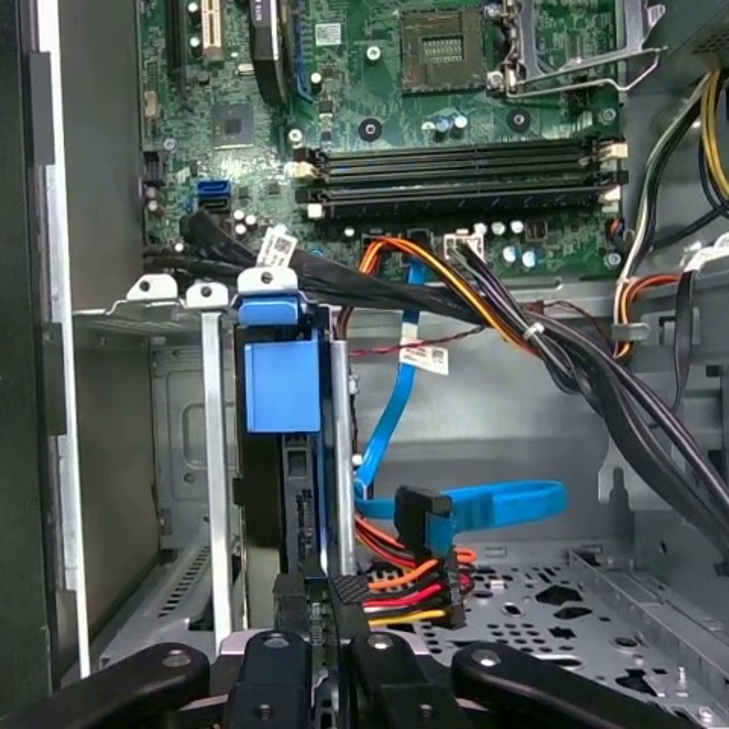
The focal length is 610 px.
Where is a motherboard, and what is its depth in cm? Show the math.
Location: (345, 122)
Endpoints: (143, 139), (618, 139)
Span in pixels = 618 − 143 = 475 px
True span ≈ 23.8 cm
Depth = focal length × true span / span in pixels = 610 × 23.8 / 475 = 30.6 cm
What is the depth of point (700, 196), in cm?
30.2
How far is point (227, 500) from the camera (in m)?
0.181
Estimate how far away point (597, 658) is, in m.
0.218
